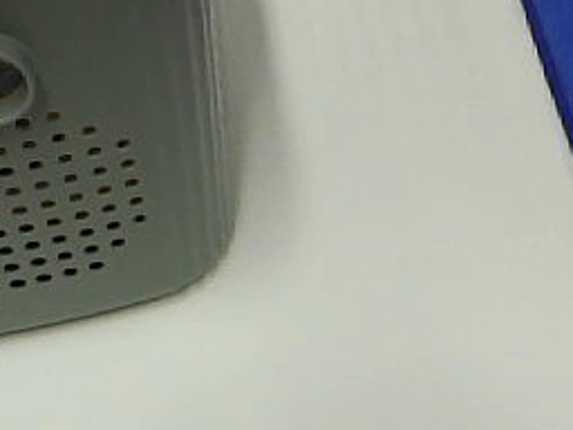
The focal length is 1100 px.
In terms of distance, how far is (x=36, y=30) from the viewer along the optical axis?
32.7cm

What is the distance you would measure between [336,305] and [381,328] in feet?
0.069

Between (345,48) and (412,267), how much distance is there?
0.144 metres

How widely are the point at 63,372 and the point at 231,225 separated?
9.6cm

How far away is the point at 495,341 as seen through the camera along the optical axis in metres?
0.433

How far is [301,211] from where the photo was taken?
1.585 feet

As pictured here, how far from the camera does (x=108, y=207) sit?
39.9 cm

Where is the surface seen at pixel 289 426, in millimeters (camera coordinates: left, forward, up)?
(-1, 410, -79)

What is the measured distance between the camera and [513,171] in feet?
1.621

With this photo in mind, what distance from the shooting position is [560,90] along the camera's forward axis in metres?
0.529

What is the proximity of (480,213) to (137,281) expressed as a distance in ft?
0.494

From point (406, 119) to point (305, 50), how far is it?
0.229 ft

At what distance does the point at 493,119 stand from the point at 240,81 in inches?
4.79

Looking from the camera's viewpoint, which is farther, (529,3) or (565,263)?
(529,3)

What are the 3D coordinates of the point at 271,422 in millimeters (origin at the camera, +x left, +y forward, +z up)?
(5, 411, -78)

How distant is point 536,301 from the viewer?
0.445 meters

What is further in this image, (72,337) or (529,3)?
(529,3)

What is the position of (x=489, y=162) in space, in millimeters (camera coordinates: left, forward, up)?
(-89, 499, 23)

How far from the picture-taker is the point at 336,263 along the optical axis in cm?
46.2

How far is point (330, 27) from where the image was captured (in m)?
0.568
